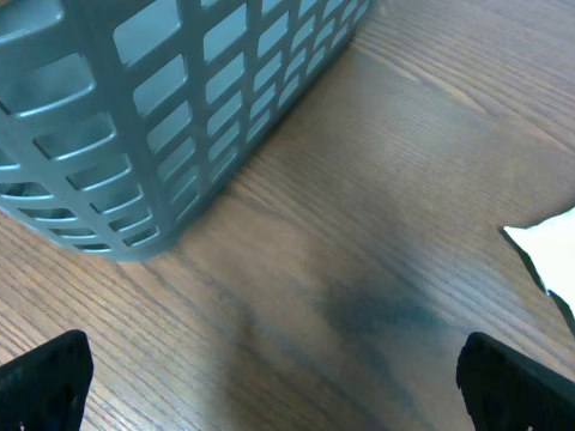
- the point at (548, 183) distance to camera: 30.0 centimeters
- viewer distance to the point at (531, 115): 33.3 centimeters
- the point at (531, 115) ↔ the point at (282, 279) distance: 25.7 centimeters
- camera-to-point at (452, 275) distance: 25.9 centimeters
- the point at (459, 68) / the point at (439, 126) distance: 7.6 centimeters
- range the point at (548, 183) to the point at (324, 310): 20.1 centimeters
